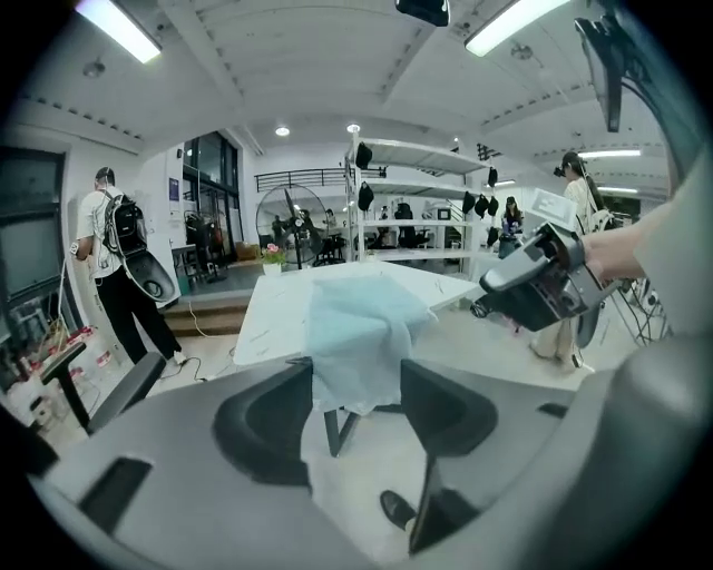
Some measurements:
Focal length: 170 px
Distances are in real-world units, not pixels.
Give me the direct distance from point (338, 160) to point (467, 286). 7.86 metres
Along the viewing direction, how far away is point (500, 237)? 1.40 metres
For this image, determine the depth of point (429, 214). 1.97 metres
